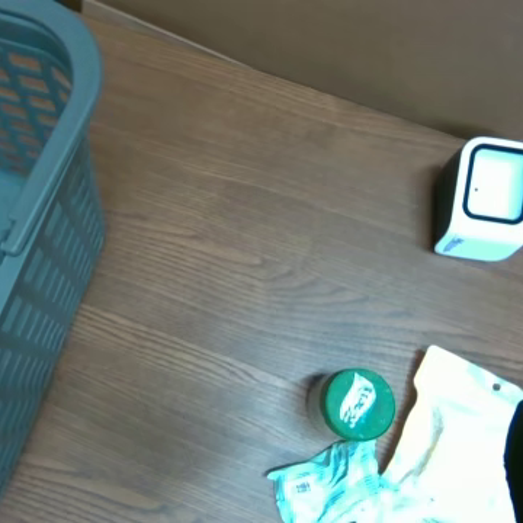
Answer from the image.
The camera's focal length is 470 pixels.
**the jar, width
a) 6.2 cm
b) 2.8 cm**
a)

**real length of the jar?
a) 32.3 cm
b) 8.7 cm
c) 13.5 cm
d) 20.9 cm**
b)

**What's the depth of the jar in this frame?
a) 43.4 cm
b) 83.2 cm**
a)

